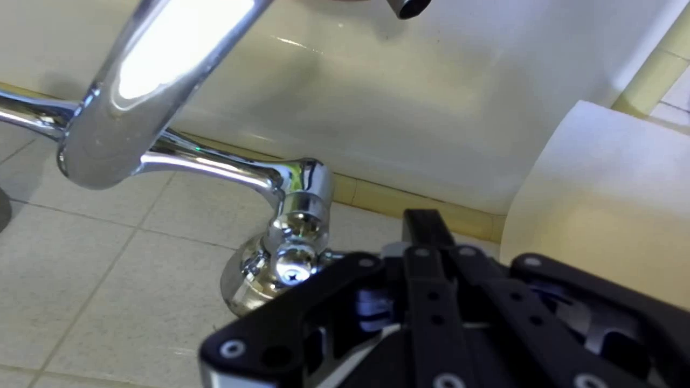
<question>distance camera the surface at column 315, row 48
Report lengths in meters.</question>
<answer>Approximately 0.343 meters.</answer>
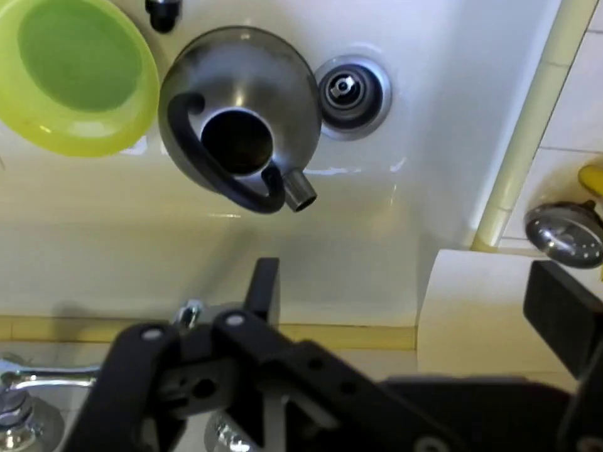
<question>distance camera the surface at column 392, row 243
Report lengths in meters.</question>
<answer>Approximately 0.656 meters.</answer>
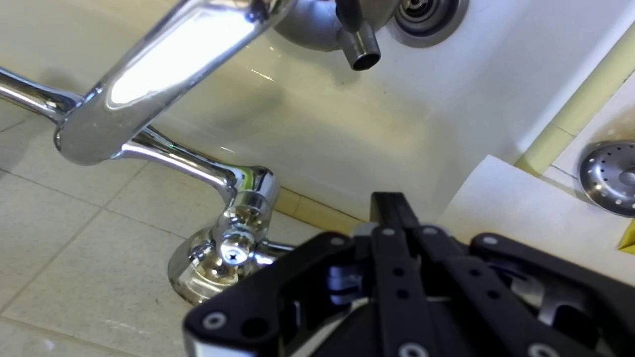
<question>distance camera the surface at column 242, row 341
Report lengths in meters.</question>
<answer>Approximately 0.086 meters.</answer>
